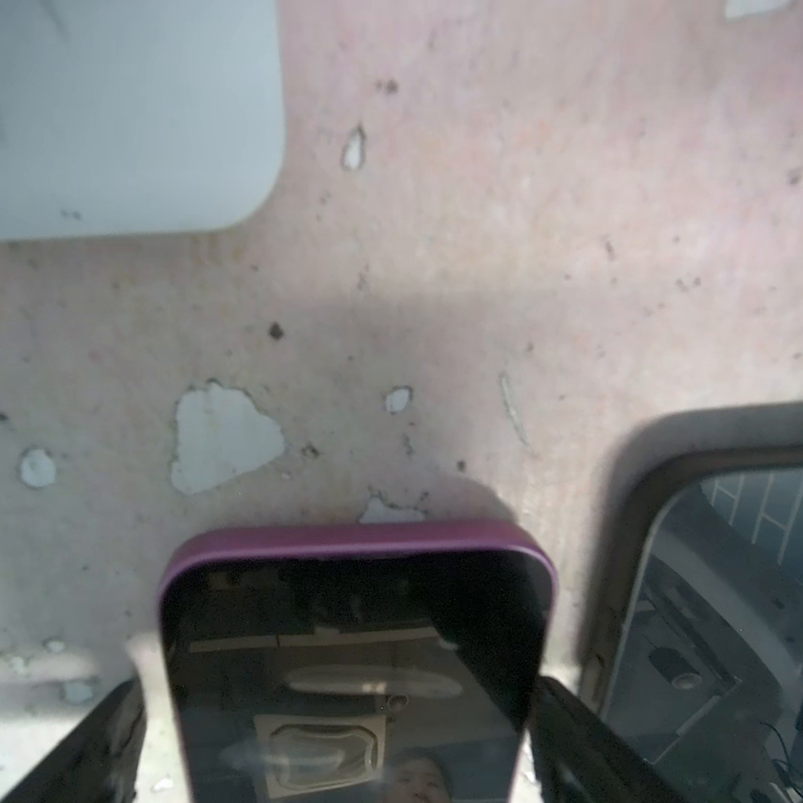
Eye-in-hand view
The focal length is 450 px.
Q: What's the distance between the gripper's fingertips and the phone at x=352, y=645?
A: 0.8 inches
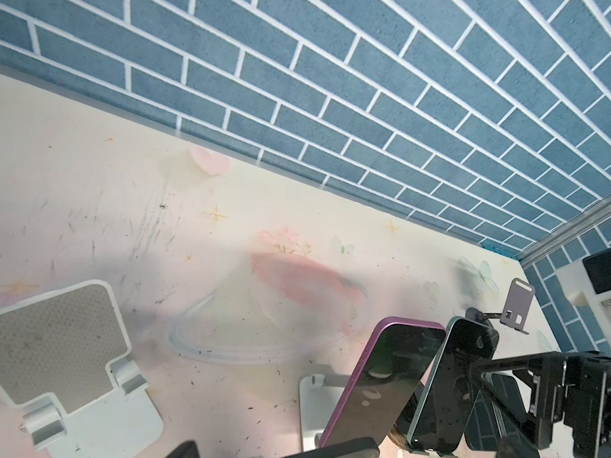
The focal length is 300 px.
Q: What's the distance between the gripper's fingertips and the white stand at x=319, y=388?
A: 10.3 inches
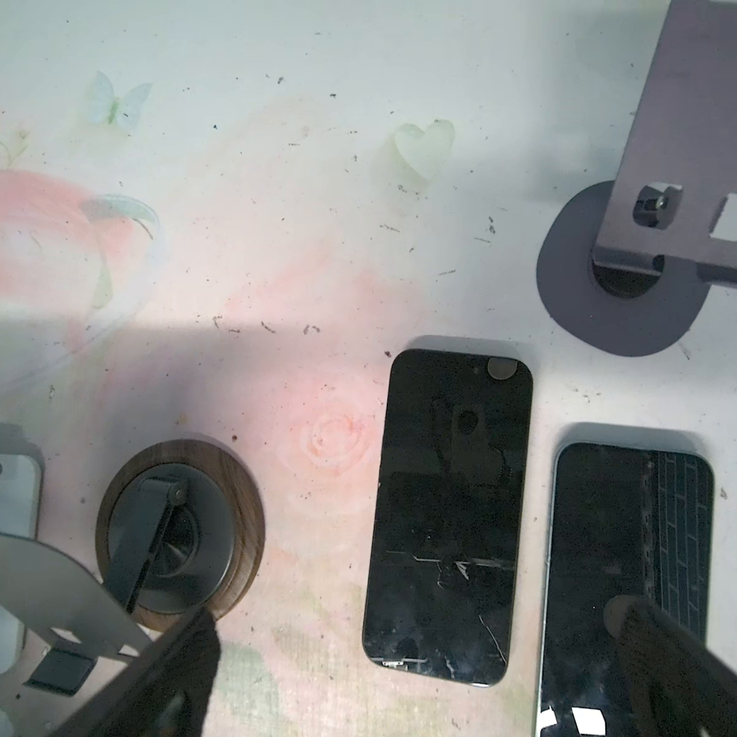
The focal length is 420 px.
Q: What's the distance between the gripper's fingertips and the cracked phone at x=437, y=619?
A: 4.9 inches
